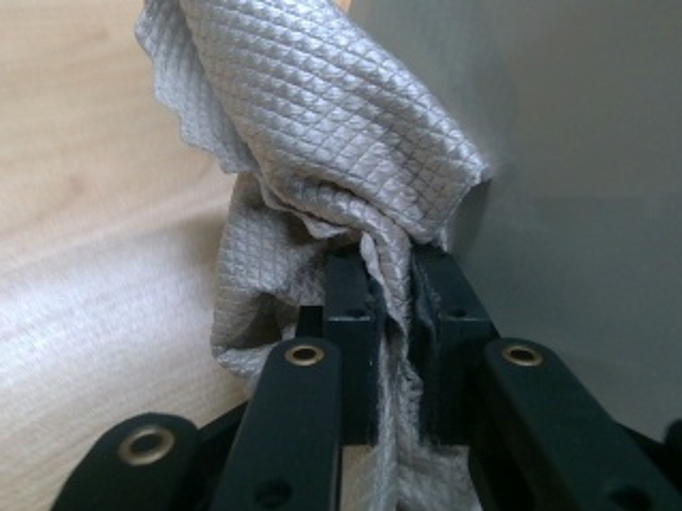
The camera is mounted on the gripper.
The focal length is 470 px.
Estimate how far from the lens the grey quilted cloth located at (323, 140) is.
9.0 cm
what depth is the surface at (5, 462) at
11.1 cm
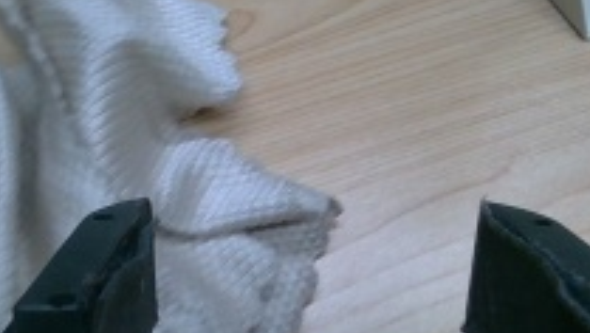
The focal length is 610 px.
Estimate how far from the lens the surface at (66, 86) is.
15.3 cm
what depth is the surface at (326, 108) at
20.5 cm
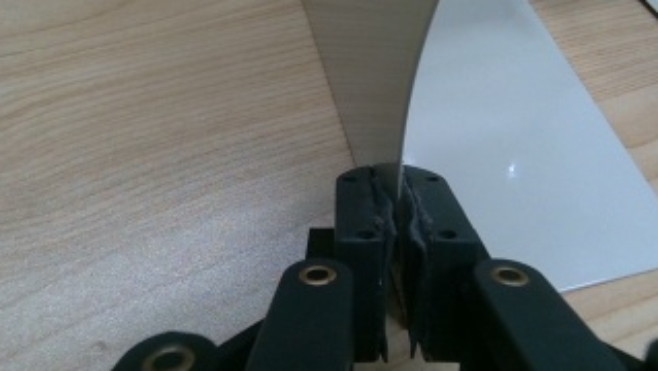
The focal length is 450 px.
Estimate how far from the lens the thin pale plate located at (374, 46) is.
8.6 cm
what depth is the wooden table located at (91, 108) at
12.6 cm
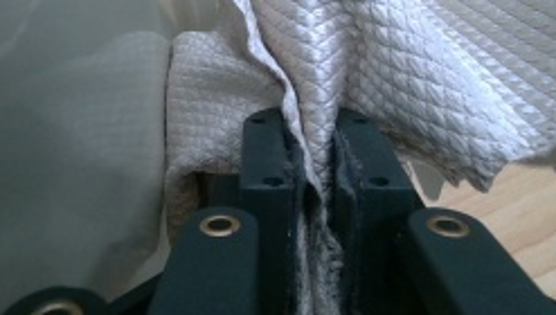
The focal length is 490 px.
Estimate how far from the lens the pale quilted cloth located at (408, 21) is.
9.5 cm
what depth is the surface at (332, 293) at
8.7 cm
